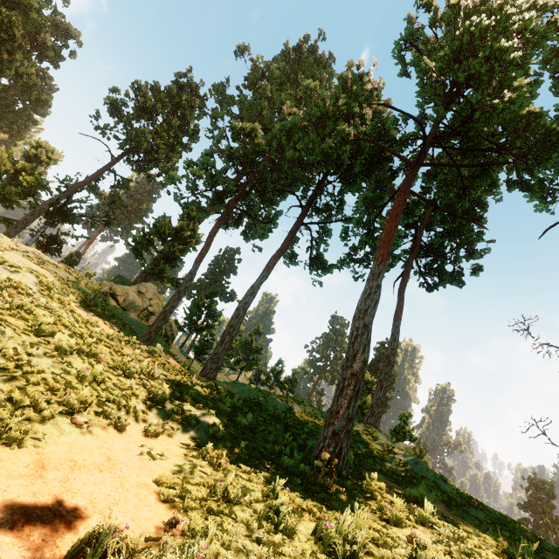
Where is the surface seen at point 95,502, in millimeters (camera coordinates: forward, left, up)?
(3805, 2503, -3038)

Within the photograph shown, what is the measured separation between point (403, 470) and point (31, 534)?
12712mm

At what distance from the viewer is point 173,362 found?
1287 cm

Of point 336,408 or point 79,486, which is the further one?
point 336,408

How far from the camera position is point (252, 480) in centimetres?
586

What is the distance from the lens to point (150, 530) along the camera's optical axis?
3758mm

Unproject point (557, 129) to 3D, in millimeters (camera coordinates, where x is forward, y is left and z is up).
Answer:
(11852, -11796, 6352)

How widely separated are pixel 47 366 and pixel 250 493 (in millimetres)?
5236

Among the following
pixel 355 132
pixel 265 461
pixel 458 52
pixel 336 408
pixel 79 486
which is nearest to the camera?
pixel 79 486

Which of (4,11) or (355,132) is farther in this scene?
(4,11)

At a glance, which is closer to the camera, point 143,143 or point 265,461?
point 265,461

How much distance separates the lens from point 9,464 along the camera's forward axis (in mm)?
3789

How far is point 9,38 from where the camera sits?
3644cm

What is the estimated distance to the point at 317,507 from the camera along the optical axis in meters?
5.49

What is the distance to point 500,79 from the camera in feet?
40.1

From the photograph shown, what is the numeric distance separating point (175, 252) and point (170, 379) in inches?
793

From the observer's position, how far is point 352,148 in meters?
18.9

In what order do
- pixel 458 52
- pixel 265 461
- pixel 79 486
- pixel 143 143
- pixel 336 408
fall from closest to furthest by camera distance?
pixel 79 486 < pixel 265 461 < pixel 336 408 < pixel 458 52 < pixel 143 143

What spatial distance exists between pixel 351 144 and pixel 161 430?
19.4 m

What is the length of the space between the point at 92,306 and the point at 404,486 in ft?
59.4

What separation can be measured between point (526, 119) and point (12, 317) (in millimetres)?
19699

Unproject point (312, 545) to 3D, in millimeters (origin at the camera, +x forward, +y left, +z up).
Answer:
(4285, -502, -4078)

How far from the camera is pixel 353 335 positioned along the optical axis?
377 inches
